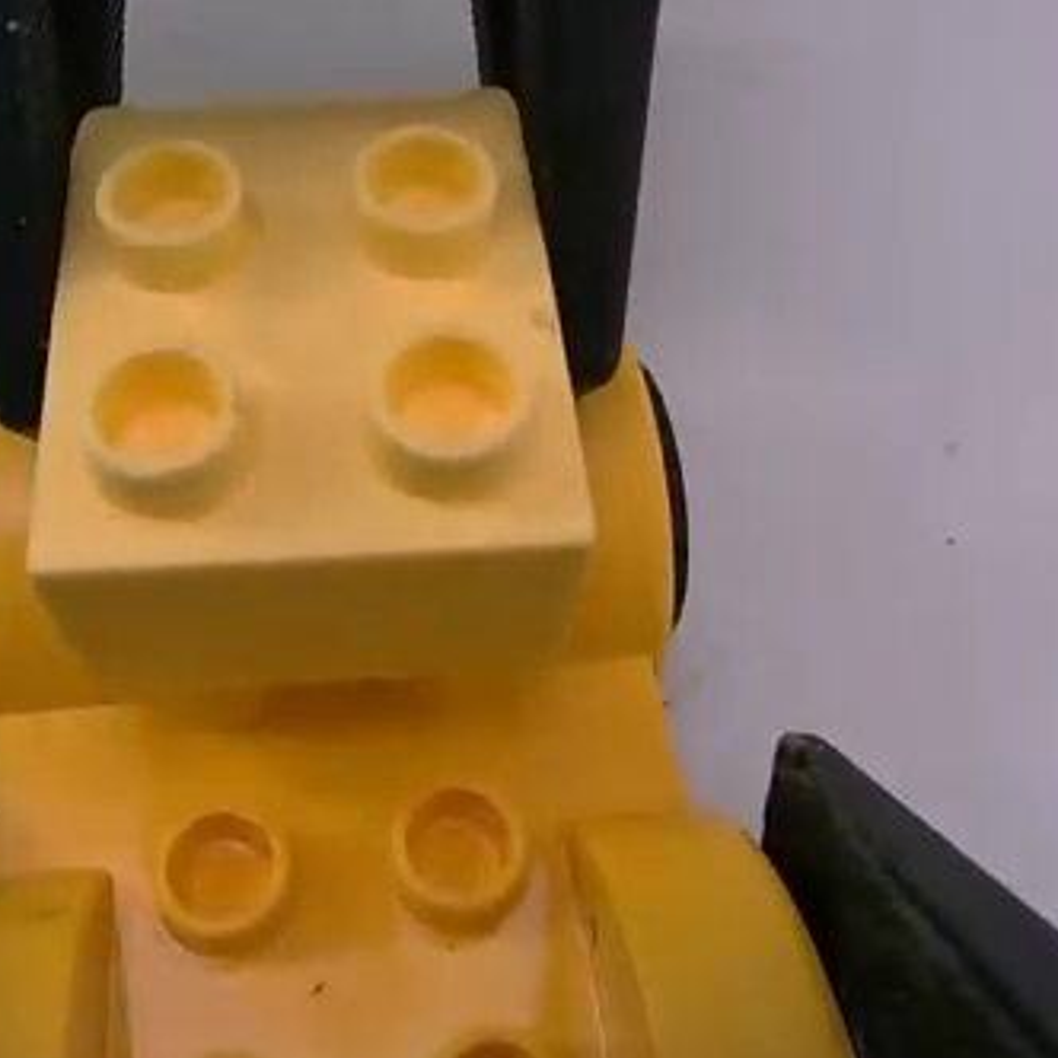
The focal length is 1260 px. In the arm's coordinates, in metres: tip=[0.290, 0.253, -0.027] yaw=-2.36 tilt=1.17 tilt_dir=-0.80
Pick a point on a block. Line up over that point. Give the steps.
Block: pixel (310, 454)
Spot straight below the gripper: (369, 817)
Error right in the image ≈ -0.004 m
Error up in the image ≈ 0.010 m
Image right, in the arm's axes = (cos(yaw), sin(yaw)) = (cos(-2.36), sin(-2.36)) = (-0.710, -0.704)
Image up, in the arm's axes = (-sin(yaw), cos(yaw)) = (0.704, -0.710)
Move = error right · image right + error up · image up = -0.004 · (-0.710, -0.704) + 0.010 · (0.704, -0.710) = (0.010, -0.004) m
Target = tip + move = (0.290, 0.253) + (0.010, -0.004) = (0.300, 0.249) m
Length of the move = √(0.010² + (-0.004)²) = 0.011 m
Lined up to begin with (within 0.02 m)? 0.011 < 0.02, so yes
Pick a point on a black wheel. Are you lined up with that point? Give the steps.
Black wheel: pixel (664, 425)
Spot straight below the gripper: (369, 817)
Error right in the image ≈ 0.025 m
Error up in the image ≈ 0.030 m
Image right, in the arm's axes = (cos(yaw), sin(yaw)) = (cos(-2.36), sin(-2.36)) = (-0.710, -0.704)
Image up, in the arm's axes = (-sin(yaw), cos(yaw)) = (0.704, -0.710)
Move = error right · image right + error up · image up = 0.025 · (-0.710, -0.704) + 0.030 · (0.704, -0.710) = (0.003, -0.039) m
Target = tip + move = (0.290, 0.253) + (0.003, -0.039) = (0.293, 0.214) m
Length of the move = √(0.003² + (-0.039)²) = 0.039 m
Lined up (within 0.02 m)? 0.039 ≥ 0.02, so no
